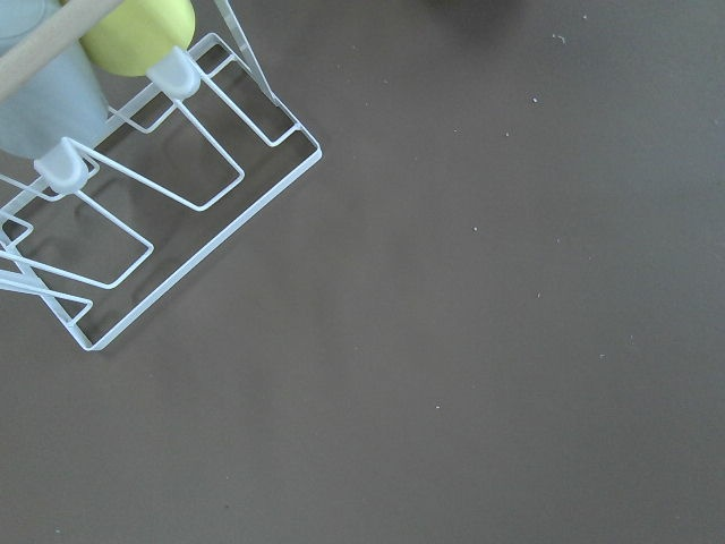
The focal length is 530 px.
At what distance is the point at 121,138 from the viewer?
16.33 inches

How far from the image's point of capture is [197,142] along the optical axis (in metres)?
0.411

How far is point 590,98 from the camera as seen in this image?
0.401 m

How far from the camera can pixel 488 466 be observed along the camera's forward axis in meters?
0.367

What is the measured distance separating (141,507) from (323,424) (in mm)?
143

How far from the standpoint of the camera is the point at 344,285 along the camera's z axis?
0.390 metres

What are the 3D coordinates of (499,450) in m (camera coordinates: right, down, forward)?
(0.095, 0.123, 0.369)

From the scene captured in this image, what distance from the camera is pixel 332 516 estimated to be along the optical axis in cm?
36.8

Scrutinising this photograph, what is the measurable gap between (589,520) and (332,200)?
29.0 centimetres

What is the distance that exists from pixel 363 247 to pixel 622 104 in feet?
0.737

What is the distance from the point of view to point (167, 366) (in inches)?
15.30

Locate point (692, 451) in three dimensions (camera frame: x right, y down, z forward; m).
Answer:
(0.227, 0.122, 0.362)

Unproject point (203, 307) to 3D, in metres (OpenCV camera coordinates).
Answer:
(-0.119, 0.024, 0.393)

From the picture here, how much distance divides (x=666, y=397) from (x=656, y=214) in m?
0.131

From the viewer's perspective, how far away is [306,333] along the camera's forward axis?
0.387m

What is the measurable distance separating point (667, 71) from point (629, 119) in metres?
0.050

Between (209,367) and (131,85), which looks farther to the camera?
(131,85)

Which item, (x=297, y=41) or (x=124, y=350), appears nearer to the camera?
(x=124, y=350)

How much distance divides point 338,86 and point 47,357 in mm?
302

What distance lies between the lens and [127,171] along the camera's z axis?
0.303 m

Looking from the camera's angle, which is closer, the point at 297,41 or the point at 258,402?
the point at 258,402
